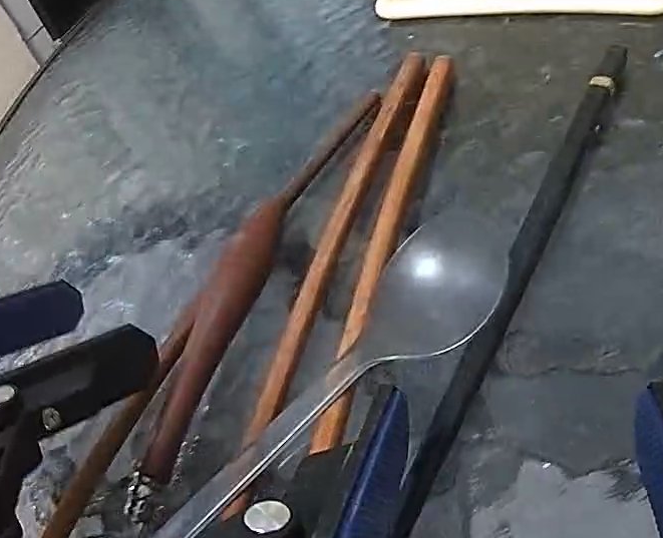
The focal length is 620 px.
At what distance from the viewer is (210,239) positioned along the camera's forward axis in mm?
217

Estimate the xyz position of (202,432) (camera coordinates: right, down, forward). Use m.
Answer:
(-0.039, 0.045, 0.170)

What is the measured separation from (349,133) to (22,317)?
133mm

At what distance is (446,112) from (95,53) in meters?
0.311

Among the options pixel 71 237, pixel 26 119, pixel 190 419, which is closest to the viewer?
pixel 190 419

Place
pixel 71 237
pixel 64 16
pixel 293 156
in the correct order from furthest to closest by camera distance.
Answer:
pixel 64 16 → pixel 71 237 → pixel 293 156

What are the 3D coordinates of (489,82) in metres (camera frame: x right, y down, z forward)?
(0.054, -0.066, 0.206)

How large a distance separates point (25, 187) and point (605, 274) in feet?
1.013

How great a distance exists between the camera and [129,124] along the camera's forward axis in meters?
0.305

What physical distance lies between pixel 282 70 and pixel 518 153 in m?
0.132

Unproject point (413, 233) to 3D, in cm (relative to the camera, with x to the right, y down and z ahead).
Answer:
(2.2, -0.9, 16.4)

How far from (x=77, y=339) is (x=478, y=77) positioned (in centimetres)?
17.7

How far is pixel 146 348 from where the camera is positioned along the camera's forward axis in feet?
0.538

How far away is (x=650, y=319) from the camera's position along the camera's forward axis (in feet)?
0.430

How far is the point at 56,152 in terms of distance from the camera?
1.080ft

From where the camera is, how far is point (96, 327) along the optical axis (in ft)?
0.716

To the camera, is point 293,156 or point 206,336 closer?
point 206,336

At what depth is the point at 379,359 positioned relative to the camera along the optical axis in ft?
0.497

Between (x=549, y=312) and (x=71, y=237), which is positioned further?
(x=71, y=237)

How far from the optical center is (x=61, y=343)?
0.223 metres

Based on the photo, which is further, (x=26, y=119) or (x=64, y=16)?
(x=64, y=16)

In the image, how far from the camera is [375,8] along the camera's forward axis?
273 millimetres

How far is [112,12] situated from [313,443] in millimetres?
436
